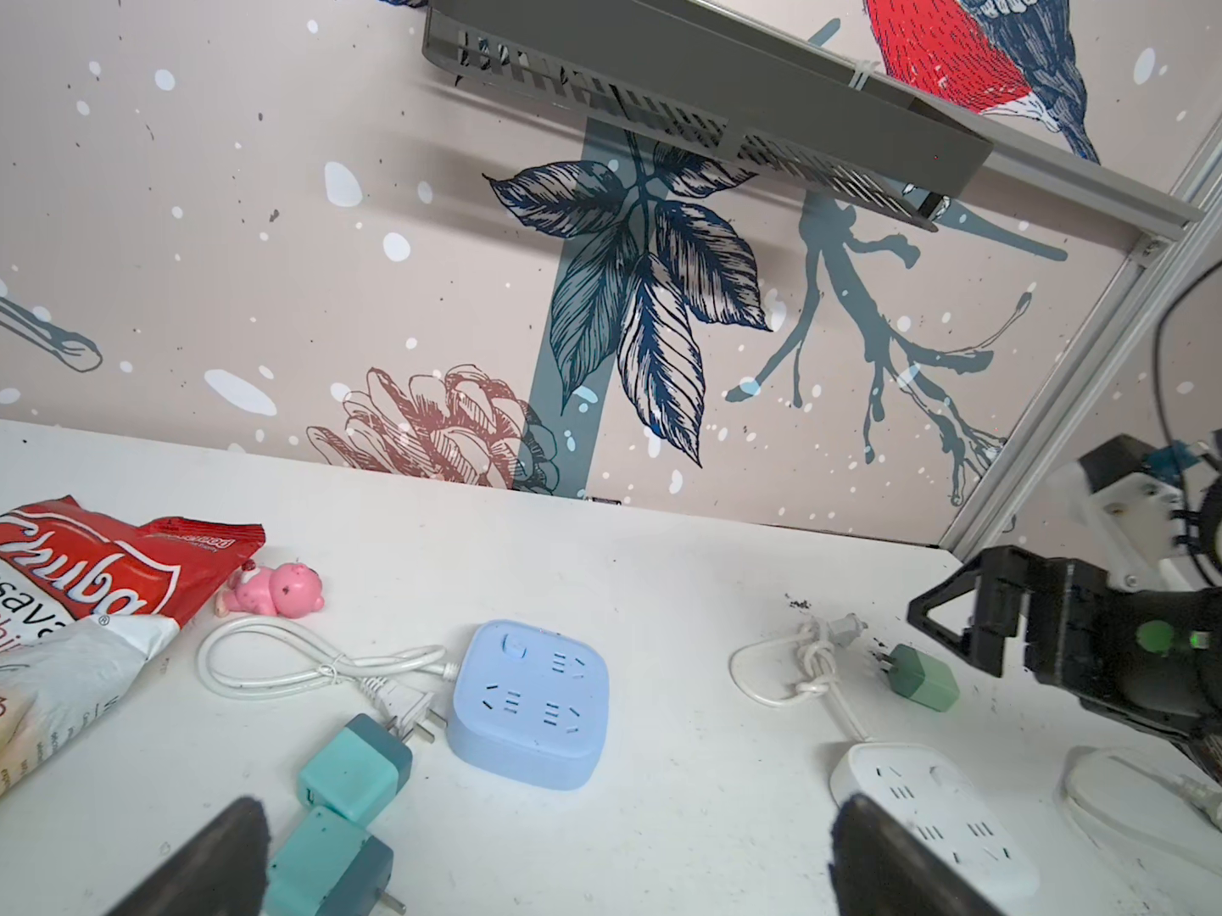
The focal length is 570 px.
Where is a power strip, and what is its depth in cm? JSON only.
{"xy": [903, 775], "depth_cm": 38.6}
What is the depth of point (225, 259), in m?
0.497
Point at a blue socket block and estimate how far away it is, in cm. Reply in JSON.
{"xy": [355, 775], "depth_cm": 29.5}
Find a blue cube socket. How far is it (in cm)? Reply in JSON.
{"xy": [530, 687], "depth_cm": 36.6}
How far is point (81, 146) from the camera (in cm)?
44.1
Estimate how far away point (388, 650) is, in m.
0.401
